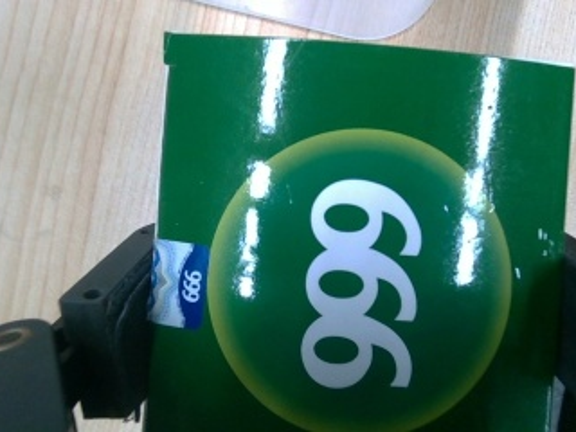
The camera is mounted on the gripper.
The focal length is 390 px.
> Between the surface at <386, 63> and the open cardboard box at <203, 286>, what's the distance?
I can't find the open cardboard box in this picture.
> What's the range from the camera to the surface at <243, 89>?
Approx. 2.8 inches
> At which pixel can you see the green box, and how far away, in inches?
<360, 270>, 2.8 inches
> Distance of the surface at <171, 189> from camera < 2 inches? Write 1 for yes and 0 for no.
0
